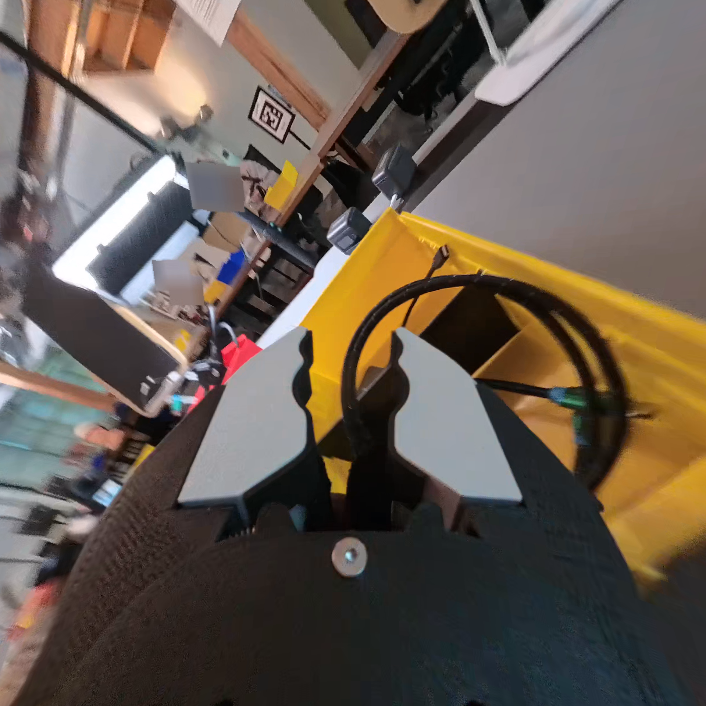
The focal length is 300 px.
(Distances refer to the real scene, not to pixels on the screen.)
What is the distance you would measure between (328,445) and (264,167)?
2817 mm

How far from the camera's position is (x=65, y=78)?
1.060 m

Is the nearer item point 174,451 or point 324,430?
point 174,451

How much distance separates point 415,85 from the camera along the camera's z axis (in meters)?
1.555

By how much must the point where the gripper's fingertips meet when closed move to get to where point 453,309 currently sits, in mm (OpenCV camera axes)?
(72, -21, 66)

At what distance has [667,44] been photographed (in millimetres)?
266

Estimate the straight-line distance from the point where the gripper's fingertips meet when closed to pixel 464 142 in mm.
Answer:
492

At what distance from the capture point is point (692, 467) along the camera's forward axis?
0.363ft

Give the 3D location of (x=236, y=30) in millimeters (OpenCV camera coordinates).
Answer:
(-747, -2067, 1900)

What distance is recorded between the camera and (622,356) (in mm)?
134

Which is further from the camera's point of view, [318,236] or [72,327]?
[318,236]

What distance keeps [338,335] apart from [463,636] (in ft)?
1.071

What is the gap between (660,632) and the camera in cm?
12.8

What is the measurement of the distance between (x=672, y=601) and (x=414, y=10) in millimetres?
609

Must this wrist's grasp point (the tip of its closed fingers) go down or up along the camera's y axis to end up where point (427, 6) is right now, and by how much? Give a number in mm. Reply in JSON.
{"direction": "up", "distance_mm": 431}

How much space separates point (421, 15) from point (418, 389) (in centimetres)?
54.0

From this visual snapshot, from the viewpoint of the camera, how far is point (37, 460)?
4380mm

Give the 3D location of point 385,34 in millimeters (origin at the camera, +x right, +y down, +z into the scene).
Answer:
(181, -1796, 1670)

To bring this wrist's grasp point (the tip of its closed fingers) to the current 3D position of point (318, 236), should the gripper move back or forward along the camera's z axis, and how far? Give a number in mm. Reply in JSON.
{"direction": "forward", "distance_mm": 1985}

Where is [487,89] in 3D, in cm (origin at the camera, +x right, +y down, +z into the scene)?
(21.9, -42.9, 48.3)

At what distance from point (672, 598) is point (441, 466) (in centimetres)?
15.8

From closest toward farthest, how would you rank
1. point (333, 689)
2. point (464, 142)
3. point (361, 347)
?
point (333, 689)
point (361, 347)
point (464, 142)

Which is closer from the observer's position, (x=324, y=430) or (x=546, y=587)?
(x=546, y=587)

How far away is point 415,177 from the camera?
21.59 inches

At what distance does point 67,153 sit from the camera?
381.3cm

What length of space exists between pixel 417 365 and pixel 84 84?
5509 mm

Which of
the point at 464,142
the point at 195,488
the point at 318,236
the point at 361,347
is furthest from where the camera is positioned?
the point at 318,236
